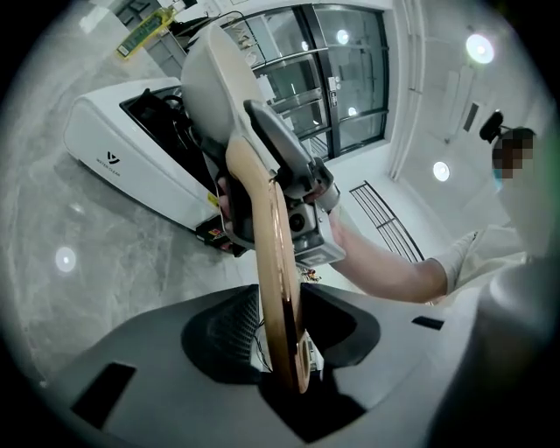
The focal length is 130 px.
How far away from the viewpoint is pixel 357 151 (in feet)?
10.096

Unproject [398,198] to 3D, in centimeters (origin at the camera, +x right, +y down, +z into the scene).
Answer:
(379.7, -77.1, 332.8)

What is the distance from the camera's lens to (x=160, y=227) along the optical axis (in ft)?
0.466

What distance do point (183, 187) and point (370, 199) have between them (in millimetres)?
4671

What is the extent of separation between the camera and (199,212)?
0.510ft

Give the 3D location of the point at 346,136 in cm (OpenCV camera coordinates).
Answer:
(178.6, -227.8, 289.5)

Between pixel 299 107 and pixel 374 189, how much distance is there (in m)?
3.355

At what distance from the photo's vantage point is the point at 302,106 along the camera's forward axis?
208.6cm

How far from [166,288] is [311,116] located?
3.262 meters

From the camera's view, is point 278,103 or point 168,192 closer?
point 168,192

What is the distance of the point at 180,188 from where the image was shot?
0.386 feet

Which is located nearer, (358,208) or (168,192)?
(168,192)

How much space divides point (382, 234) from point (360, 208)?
995 mm

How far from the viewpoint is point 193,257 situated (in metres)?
0.180

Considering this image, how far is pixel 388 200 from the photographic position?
340.8 cm

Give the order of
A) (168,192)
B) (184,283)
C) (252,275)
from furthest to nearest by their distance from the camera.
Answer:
(252,275) → (184,283) → (168,192)

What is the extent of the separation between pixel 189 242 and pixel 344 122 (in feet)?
12.634

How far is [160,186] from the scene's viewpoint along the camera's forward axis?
0.344ft

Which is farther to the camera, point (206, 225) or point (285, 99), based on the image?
point (285, 99)

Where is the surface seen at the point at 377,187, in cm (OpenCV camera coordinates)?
(325.5, -115.0, 371.1)

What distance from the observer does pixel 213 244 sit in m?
0.219

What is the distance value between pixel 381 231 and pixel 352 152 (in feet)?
7.665

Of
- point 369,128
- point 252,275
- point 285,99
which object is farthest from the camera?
point 369,128
